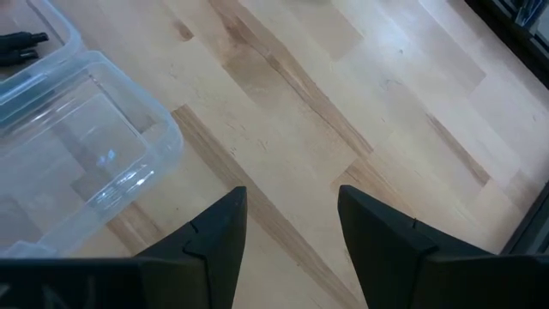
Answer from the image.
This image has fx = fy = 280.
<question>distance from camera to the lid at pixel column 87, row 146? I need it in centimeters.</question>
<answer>20.3 centimeters.</answer>
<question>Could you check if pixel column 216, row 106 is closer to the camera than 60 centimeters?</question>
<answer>Yes.</answer>
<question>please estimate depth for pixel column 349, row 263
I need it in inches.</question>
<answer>8.7 inches.</answer>
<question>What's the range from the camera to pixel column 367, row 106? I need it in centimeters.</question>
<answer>25.7 centimeters.</answer>
